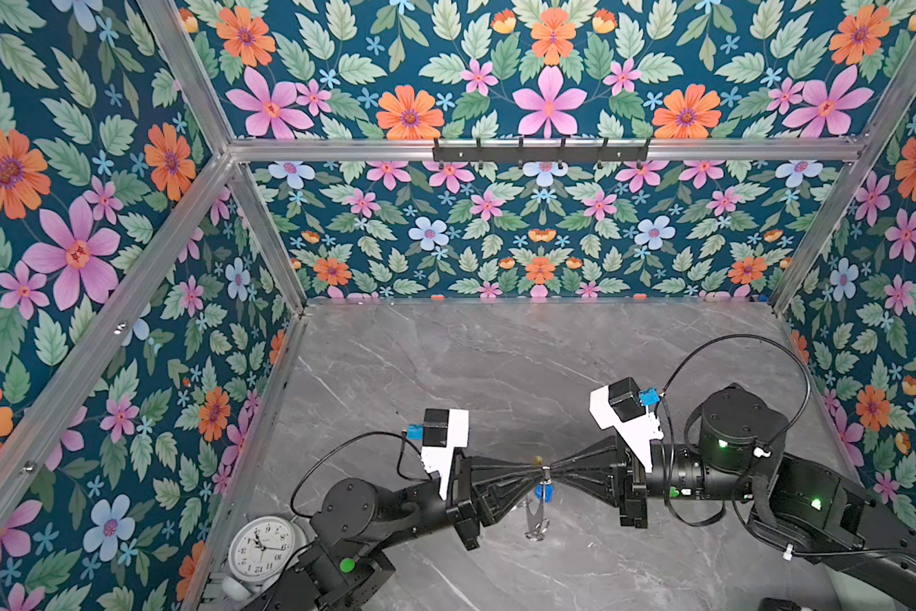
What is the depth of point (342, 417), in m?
1.03
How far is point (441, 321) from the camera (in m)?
1.20
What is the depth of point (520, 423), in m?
1.02
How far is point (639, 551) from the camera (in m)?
0.87
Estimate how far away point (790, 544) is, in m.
0.45
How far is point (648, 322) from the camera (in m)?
1.20
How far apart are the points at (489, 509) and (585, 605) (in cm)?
38.0
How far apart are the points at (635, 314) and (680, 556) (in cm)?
56.4
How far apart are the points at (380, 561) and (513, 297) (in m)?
0.81
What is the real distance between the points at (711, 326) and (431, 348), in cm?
65.5
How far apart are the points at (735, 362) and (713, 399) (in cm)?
72.0
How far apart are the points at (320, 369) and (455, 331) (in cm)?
30.8
